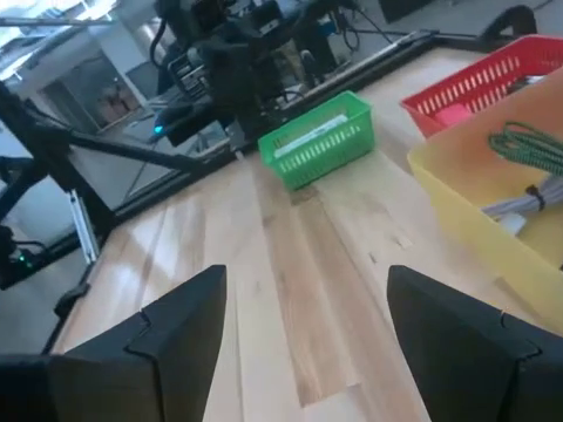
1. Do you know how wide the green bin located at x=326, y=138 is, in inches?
5.5 inches.
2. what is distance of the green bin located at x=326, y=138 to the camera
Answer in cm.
47.6 centimetres.
